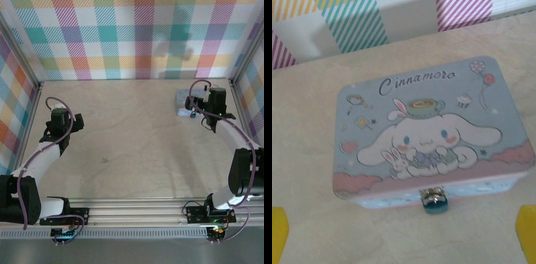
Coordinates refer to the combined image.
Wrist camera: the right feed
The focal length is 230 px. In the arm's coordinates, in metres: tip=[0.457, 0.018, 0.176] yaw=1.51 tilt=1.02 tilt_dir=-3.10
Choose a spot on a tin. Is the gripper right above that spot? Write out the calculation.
Tin: pixel (388, 108)
Where the gripper would land: (428, 249)
Error right in the image ≈ -0.027 m
Error up in the image ≈ 0.125 m
Image right, in the arm's axes = (cos(yaw), sin(yaw)) = (cos(1.51), sin(1.51)) = (0.061, 0.998)
Image up, in the arm's axes = (-sin(yaw), cos(yaw)) = (-0.998, 0.061)
Move = error right · image right + error up · image up = -0.027 · (0.061, 0.998) + 0.125 · (-0.998, 0.061) = (-0.126, -0.019) m
New position = tip + move = (0.457, 0.018) + (-0.126, -0.019) = (0.331, -0.001) m
Distance to move = √((-0.126)² + (-0.019)²) = 0.127 m
Lined up (within 0.02 m)? 0.127 ≥ 0.02, so no
